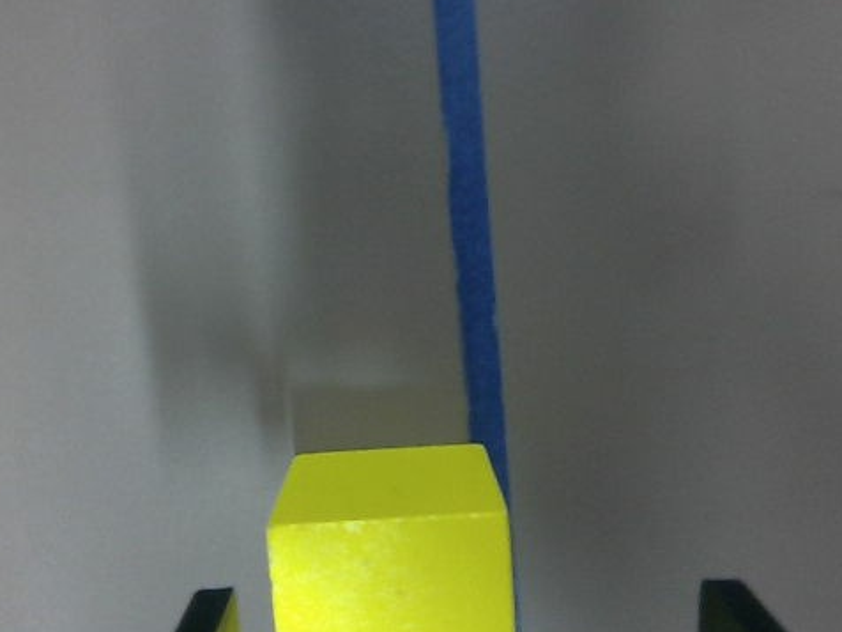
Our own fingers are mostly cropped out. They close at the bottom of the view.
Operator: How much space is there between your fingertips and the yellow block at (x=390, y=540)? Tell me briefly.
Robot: My estimate: 2.2 cm.
